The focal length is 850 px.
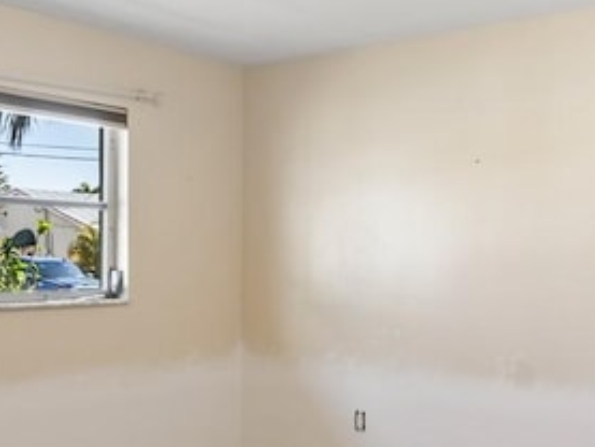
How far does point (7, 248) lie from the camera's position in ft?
13.5

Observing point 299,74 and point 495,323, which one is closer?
point 495,323

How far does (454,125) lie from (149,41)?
166 centimetres

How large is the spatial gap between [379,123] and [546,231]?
1132 mm

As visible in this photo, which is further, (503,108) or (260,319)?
(260,319)

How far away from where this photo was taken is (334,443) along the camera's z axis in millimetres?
4647

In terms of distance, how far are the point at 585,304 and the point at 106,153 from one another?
2527 millimetres

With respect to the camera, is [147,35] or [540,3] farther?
[147,35]

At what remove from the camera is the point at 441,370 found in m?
4.23

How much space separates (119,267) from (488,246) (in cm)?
191

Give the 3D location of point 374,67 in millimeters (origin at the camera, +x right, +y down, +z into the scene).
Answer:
(417, -821, 4561)

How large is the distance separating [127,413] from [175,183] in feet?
4.15

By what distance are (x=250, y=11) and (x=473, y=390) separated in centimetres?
208

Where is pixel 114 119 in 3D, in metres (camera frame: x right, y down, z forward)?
(-0.92, -0.52, 4.48)

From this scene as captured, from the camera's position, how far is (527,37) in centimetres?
398

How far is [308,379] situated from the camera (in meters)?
4.79

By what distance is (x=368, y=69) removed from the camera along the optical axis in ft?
15.1

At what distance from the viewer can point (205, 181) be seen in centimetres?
495

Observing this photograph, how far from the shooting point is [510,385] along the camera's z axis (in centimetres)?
396

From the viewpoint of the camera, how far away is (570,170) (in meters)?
3.81

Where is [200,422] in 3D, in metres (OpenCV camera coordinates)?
(-0.54, 1.13, 4.84)
